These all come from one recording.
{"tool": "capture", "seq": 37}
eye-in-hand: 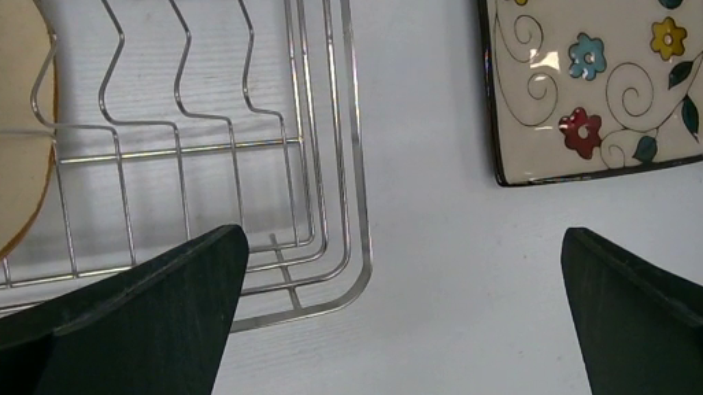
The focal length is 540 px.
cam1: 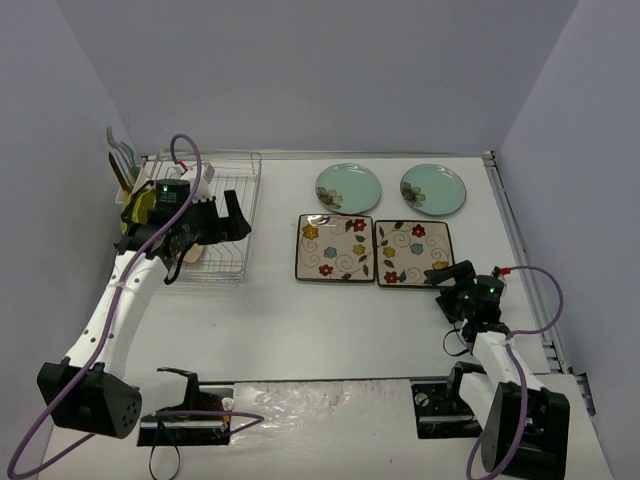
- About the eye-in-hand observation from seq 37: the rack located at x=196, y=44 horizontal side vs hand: left
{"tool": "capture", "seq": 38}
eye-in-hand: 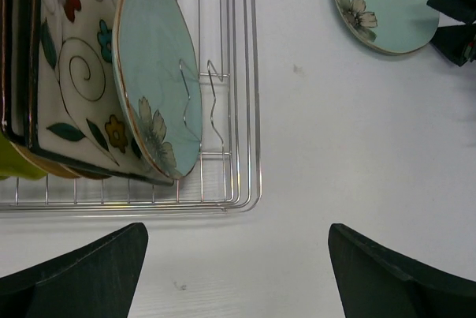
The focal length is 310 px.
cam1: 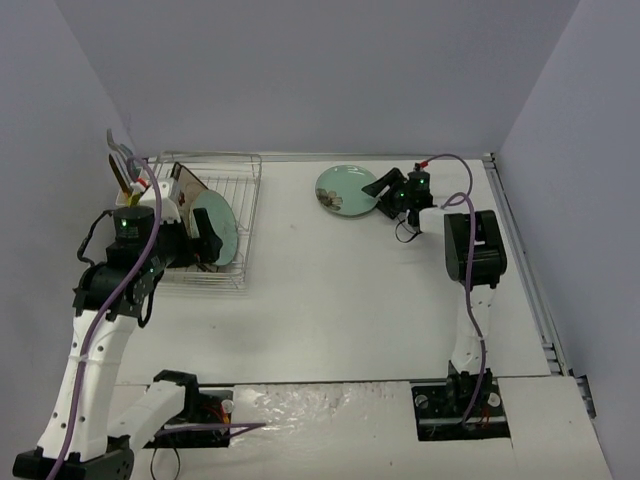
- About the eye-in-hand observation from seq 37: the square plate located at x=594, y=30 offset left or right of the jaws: 13.1 cm right
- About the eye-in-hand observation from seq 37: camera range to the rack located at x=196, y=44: 32.1 cm
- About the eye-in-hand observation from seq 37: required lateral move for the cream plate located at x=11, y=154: left
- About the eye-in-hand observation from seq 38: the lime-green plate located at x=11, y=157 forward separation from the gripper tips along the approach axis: 10.6 cm
